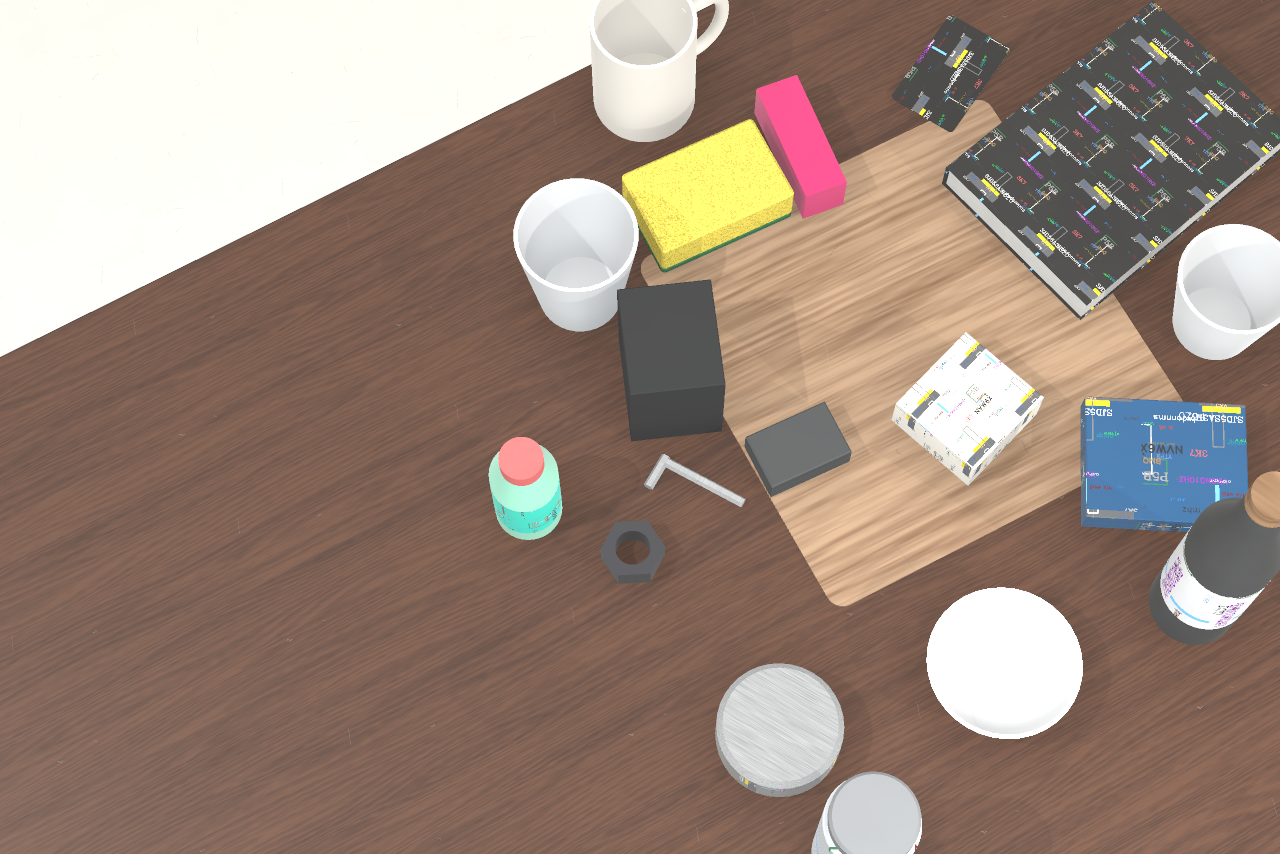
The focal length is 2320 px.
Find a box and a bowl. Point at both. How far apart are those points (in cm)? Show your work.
Box: at (671, 360), depth ≈ 156.5 cm
Bowl: at (1004, 663), depth ≈ 158.2 cm
Offset across the image ≈ 30.7 cm
Depth offset = 158.2 - 156.5 = 1.7 cm
Total distance = √(offset across the image² + depth offset²) = √(30.7² + 1.7²) = 30.7 cm
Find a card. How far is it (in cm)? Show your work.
Location: (950, 73)
Opposite edges: (922, 53), (979, 93)
Size in pixels = √((979 - 922)² + (93 - 53)²) = 70 px
Real size ≈ 5.3 cm
Distance = focal length × real size / size in pixels = 2320 × 5.3 / 70 = 175.7 cm
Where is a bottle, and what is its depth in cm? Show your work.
Location: (1220, 565)
Opposite edges: (1191, 526), (1263, 588)
Size in pixels = √((1263 - 1191)² + (588 - 526)²) = 95 px
Real size ≈ 5.9 cm
Distance = focal length × real size / size in pixels = 2320 × 5.9 / 95 = 144.1 cm
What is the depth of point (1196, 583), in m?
1.490
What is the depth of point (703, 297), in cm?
158.1
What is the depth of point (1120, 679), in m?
1.582
